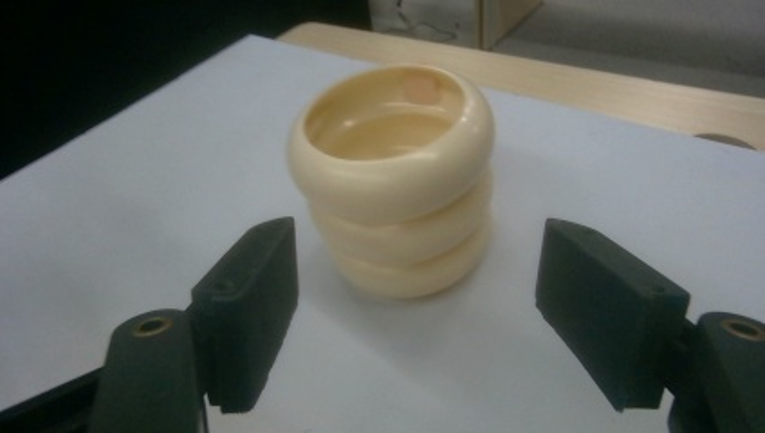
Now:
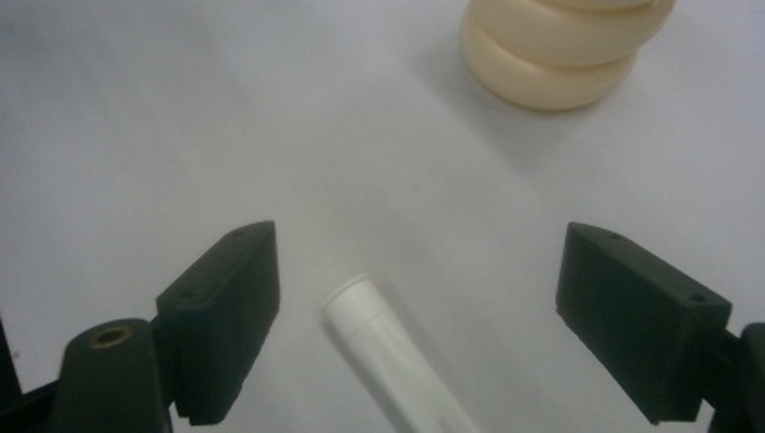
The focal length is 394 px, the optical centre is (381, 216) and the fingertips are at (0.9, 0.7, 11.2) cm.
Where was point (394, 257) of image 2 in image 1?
out of view
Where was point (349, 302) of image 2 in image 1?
out of view
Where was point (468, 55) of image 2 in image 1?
[341, 271]
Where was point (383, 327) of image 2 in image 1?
out of view
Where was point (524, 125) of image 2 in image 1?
[414, 314]
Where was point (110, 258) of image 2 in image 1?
out of view
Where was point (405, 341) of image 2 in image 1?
out of view
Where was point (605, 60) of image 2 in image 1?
[453, 244]
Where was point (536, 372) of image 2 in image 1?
out of view
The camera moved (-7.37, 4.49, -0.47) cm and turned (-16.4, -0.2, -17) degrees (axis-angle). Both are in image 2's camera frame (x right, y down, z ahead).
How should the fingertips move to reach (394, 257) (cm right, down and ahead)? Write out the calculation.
Same point in image 1: out of view, so can't triangulate
Estimated depth ≈ 19.8 cm
Right of the camera = (x - centre x) · depth / focal length = (394 - 381) · 19.8 / 394 = 0.7 cm
Down from the camera = (y - centre y) · depth / focal length = (257 - 216) · 19.8 / 394 = 2.1 cm
Offset = (right, down, depth) - fingertips = (0.7, 2.1, 19.8) - (0.9, 0.7, 11.2) = (-0.2, 1.4, 8.6) cm
Would the fingertips close on that exact spot? no
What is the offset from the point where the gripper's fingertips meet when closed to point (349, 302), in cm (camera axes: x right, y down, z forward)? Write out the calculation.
Same point in image 1: out of view, so can't triangulate
Estimated depth ≈ 16.3 cm
Right of the camera = (x - centre x) · depth / focal length = (349 - 381) · 16.3 / 394 = -1.3 cm
Down from the camera = (y - centre y) · depth / focal length = (302 - 216) · 16.3 / 394 = 3.6 cm
Offset = (right, down, depth) - fingertips = (-1.3, 3.6, 16.3) - (0.9, 0.7, 11.2) = (-2.2, 2.9, 5.1) cm
Would the fingertips close on that exact spot? no
